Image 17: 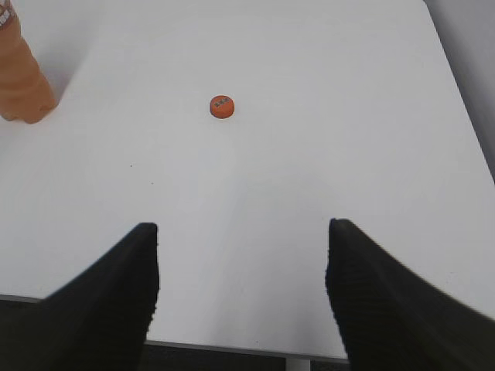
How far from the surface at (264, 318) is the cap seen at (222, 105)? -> Approximately 244 mm
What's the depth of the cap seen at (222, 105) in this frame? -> Approximately 451 mm
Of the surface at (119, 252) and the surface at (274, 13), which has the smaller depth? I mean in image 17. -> The surface at (119, 252)
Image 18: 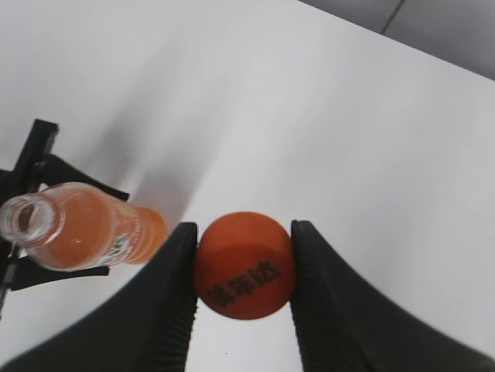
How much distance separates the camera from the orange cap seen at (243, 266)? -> Approximately 103 mm
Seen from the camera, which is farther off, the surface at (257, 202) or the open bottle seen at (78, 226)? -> The surface at (257, 202)
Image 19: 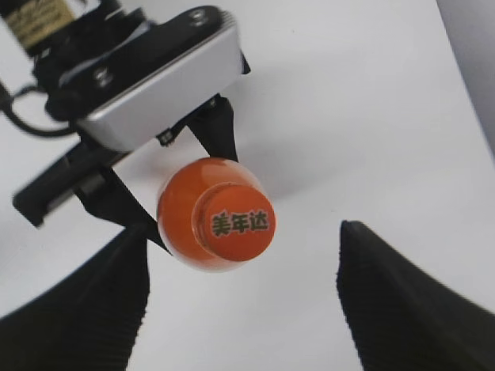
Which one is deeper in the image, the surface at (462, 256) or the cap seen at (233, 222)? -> The surface at (462, 256)
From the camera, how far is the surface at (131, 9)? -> Approximately 378 mm
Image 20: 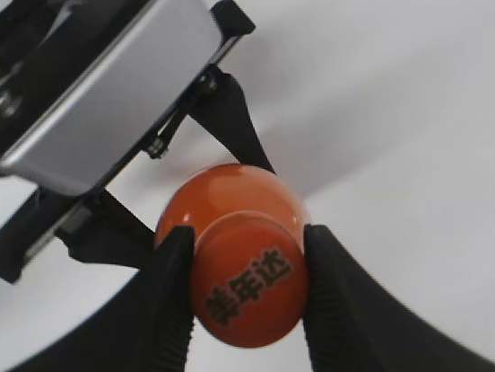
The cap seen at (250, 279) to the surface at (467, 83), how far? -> Approximately 325 mm
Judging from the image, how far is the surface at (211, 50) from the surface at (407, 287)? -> Approximately 299 mm
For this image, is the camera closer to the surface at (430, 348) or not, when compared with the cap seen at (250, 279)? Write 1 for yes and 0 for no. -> 1
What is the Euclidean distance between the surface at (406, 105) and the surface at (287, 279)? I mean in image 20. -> Approximately 288 mm
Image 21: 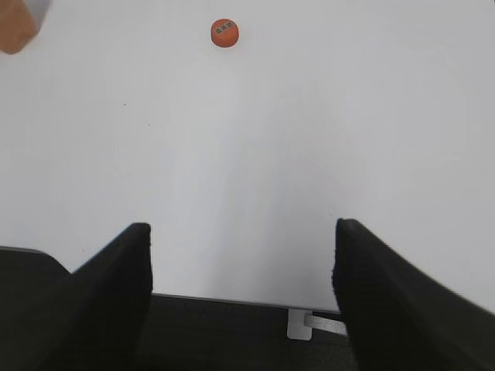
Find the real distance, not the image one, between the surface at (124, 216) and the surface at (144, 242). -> Approximately 229 mm
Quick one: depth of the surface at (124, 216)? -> Approximately 323 mm
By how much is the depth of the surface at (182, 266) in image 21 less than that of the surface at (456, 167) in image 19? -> 131 mm
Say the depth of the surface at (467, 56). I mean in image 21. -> Approximately 415 mm
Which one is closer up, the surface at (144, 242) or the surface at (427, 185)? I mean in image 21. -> The surface at (144, 242)
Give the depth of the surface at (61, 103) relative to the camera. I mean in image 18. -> Approximately 474 mm
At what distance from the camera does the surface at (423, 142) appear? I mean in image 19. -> Approximately 434 mm
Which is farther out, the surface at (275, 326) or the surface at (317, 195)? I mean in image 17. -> The surface at (317, 195)
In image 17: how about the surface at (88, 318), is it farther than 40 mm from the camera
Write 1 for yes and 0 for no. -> 1
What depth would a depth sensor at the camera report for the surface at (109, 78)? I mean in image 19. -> Approximately 149 mm
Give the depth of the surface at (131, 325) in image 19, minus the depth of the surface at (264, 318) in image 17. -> -220 mm
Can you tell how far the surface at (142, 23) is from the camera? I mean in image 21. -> Approximately 410 mm
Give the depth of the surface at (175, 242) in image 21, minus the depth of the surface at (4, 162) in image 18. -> -147 mm
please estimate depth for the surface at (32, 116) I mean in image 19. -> Approximately 355 mm
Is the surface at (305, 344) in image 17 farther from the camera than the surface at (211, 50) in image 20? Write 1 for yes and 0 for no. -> 1
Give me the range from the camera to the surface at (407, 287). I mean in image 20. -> Approximately 359 mm
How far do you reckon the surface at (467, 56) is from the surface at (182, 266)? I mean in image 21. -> Approximately 370 mm
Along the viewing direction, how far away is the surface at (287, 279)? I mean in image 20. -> Approximately 102 mm
